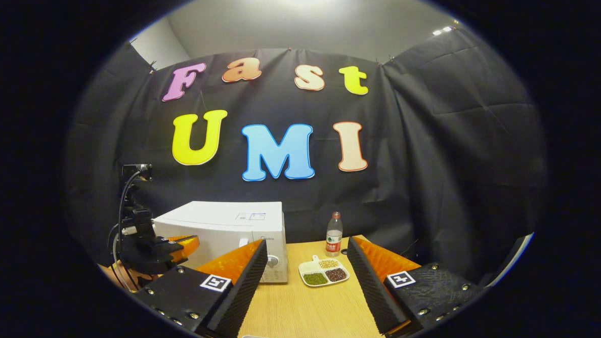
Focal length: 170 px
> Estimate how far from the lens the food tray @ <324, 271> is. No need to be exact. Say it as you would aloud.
Four hundred thirty-seven millimetres.
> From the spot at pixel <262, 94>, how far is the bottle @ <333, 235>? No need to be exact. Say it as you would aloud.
Eight hundred twenty-five millimetres.
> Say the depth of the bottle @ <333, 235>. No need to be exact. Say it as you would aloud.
Five hundred sixty-two millimetres.
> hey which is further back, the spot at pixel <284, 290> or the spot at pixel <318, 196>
The spot at pixel <318, 196>.
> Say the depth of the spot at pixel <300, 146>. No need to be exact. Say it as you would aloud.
Seven hundred eighty-one millimetres.
